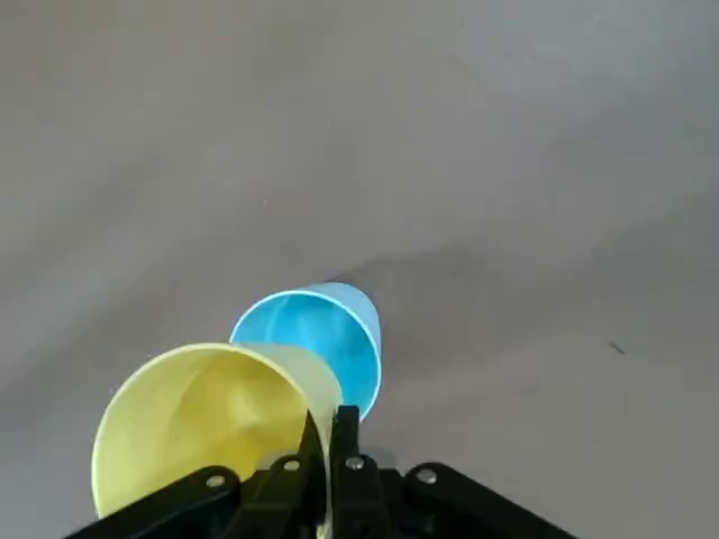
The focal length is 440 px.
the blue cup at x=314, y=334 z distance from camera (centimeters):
28
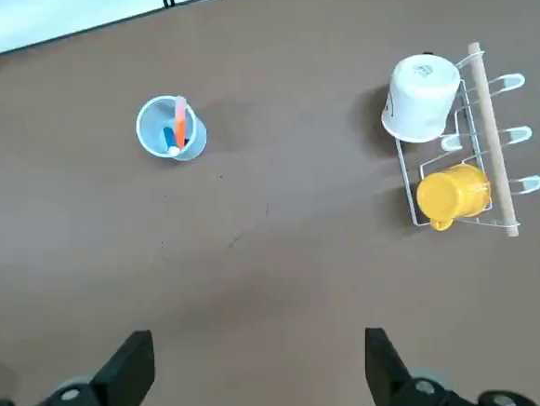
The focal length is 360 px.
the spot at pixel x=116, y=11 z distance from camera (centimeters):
62
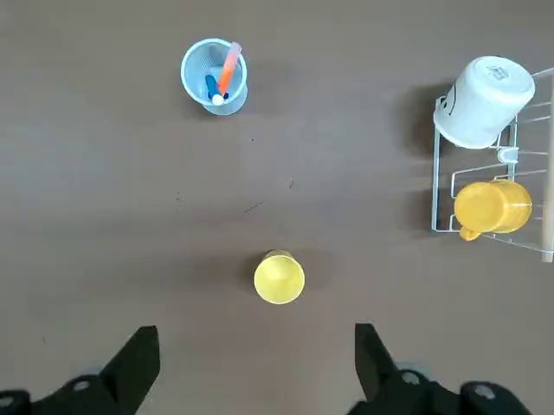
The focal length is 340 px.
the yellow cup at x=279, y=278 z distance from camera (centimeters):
53
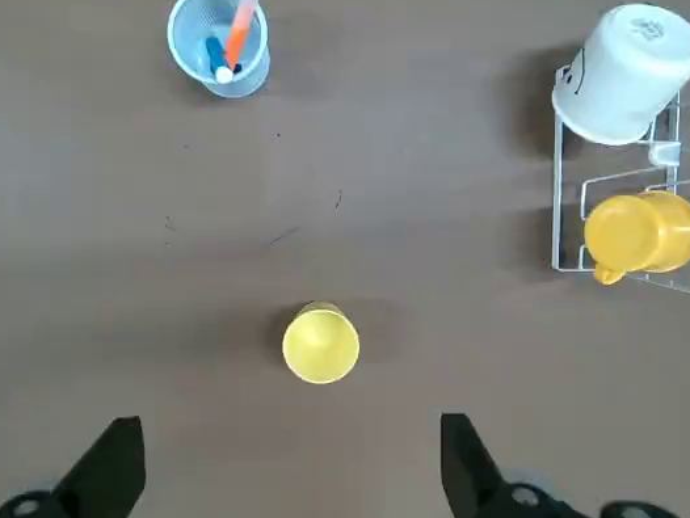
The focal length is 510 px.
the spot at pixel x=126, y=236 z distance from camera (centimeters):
56
